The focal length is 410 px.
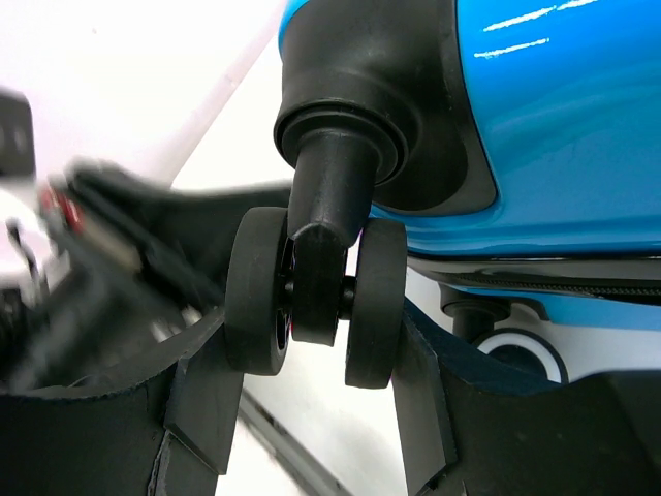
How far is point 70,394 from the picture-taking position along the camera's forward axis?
6.2 centimetres

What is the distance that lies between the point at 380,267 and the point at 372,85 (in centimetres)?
5.0

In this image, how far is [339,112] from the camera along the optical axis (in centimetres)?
11.3

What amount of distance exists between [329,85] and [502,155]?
0.179 feet

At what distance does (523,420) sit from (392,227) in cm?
7.9

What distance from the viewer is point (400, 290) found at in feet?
0.366

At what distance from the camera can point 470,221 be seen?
0.152m

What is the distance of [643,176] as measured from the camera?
0.112 metres

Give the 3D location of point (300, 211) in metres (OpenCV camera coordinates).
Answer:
(-0.009, -0.011, 0.111)

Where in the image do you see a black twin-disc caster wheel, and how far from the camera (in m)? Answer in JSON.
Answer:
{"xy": [258, 292], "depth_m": 0.111}

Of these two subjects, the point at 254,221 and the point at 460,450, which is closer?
the point at 460,450

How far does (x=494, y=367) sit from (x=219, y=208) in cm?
17.6

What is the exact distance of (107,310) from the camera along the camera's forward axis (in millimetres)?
203

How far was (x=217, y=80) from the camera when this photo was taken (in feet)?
2.217

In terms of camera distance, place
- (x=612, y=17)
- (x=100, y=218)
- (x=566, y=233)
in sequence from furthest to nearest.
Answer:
(x=100, y=218) → (x=566, y=233) → (x=612, y=17)

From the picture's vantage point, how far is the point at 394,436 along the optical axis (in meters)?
0.284

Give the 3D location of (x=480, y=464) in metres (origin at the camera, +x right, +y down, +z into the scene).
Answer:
(0.022, 0.032, 0.061)

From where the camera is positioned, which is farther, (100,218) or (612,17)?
(100,218)
